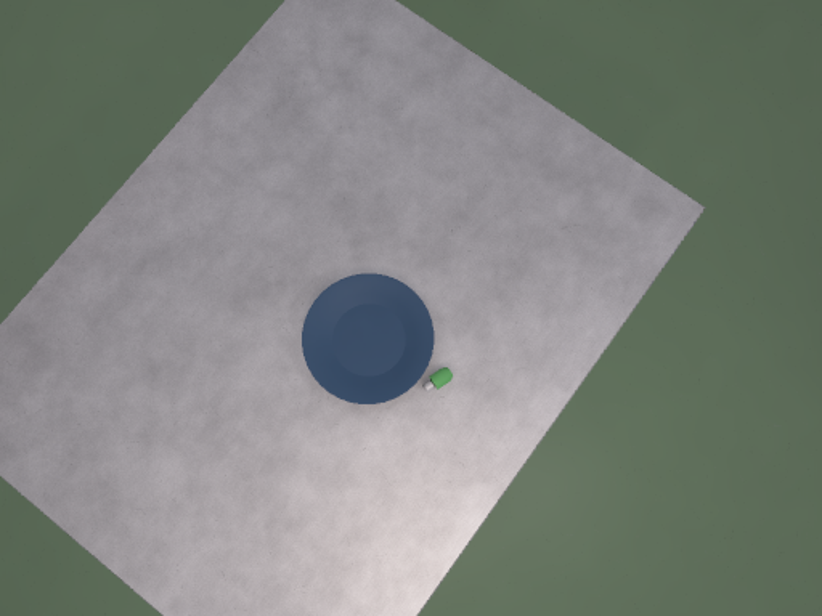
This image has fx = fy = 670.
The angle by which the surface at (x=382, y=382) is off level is 26 deg.
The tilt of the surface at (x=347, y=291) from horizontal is 29 deg.
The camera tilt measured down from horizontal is 79 deg.
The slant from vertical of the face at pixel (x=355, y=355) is 90 deg.
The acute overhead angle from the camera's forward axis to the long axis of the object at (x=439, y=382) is 59 deg.
